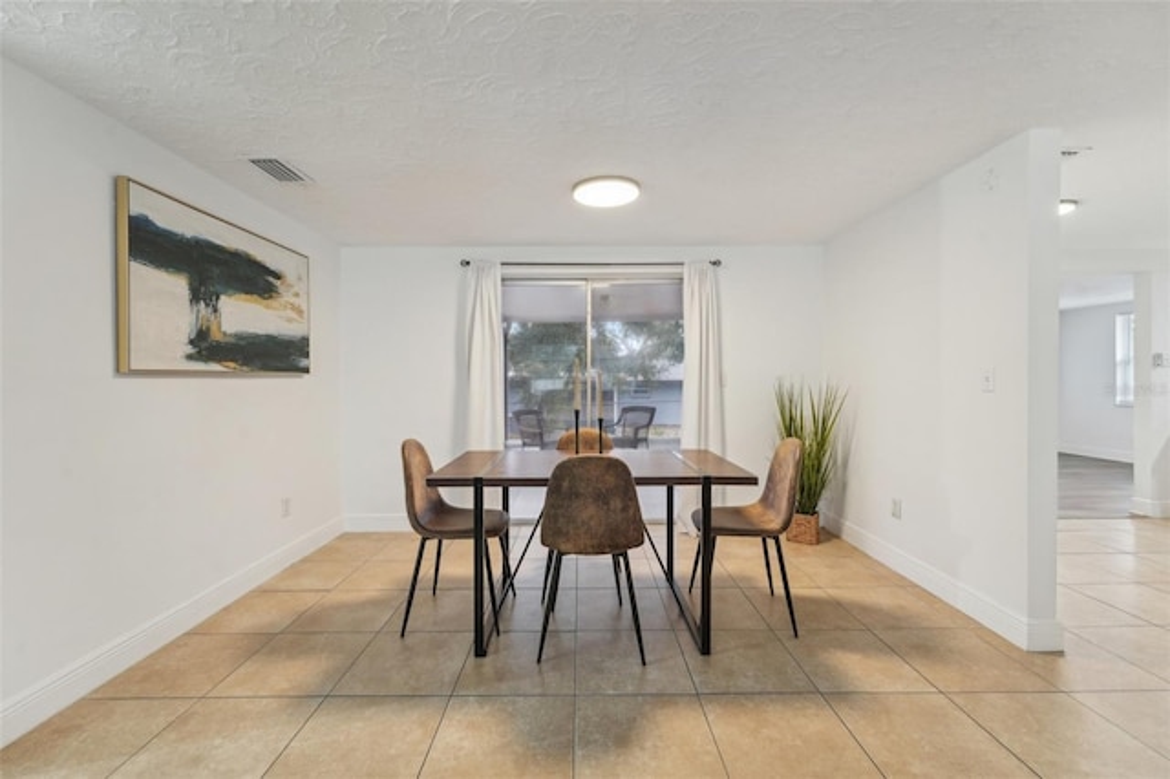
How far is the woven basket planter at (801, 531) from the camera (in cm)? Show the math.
Endpoints: (785, 533), (820, 533)
Actual size ≈ 25.7 cm
Size in pixels = 820 − 785 = 35 px
Focal length ≈ 510 px
Depth = focal length × actual size / size in pixels = 510 × 25.7 / 35 = 374.5 cm
